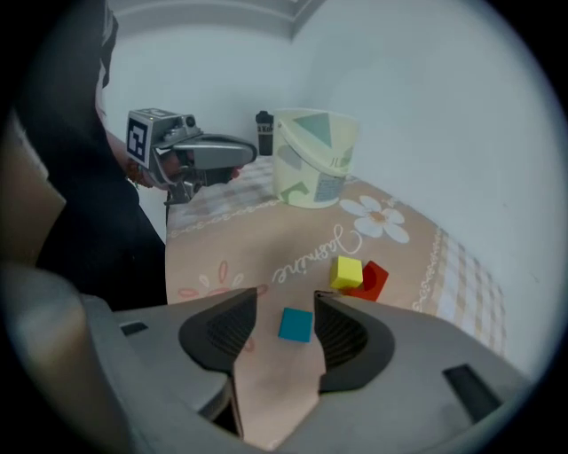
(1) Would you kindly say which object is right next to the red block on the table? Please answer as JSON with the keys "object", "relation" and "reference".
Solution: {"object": "yellow block", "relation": "next to", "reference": "red block"}
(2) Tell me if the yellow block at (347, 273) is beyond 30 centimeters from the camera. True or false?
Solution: false
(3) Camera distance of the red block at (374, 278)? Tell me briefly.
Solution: 13.4 centimeters.
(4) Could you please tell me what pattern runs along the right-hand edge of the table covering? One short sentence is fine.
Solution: It has a checked, gingham-like pattern in tan and white.
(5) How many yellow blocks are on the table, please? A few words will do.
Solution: One yellow block.
